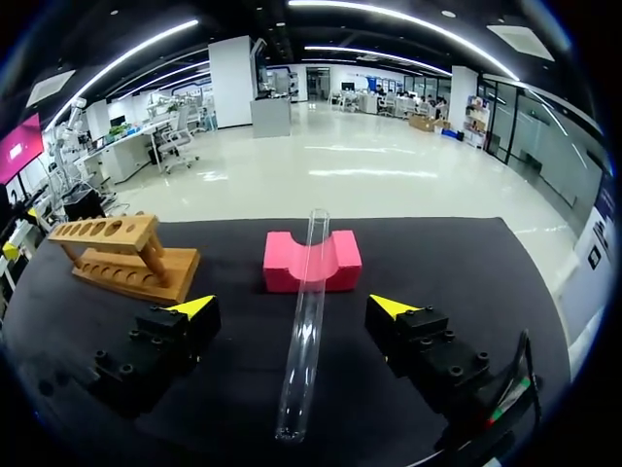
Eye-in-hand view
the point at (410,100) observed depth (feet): 16
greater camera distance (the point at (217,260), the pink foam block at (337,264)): point at (217,260)
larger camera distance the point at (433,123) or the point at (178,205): point at (433,123)
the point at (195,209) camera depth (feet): 6
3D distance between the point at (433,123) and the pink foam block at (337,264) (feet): 20
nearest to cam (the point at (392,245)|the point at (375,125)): point at (392,245)
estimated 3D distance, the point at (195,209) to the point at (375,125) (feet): 14
